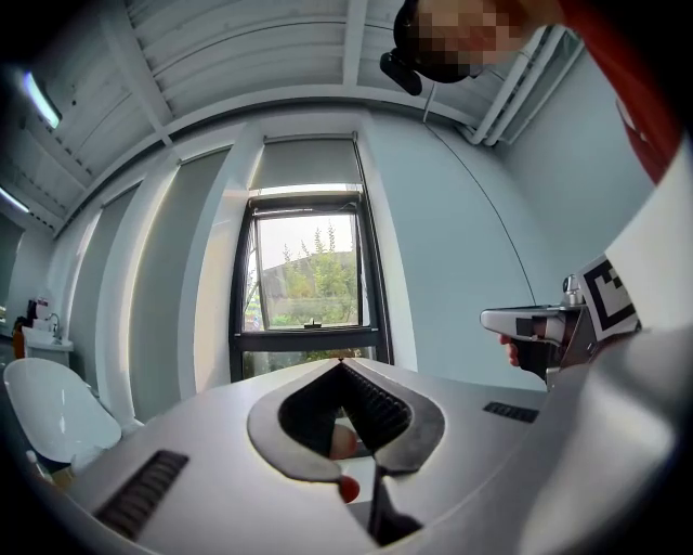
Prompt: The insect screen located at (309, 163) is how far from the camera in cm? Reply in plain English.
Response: Somewhere near 98.9 cm.

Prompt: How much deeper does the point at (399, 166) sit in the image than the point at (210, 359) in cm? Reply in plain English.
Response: My estimate is 25.9 cm.

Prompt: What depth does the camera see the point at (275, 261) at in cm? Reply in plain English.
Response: The point at (275, 261) sits about 103.9 cm away.

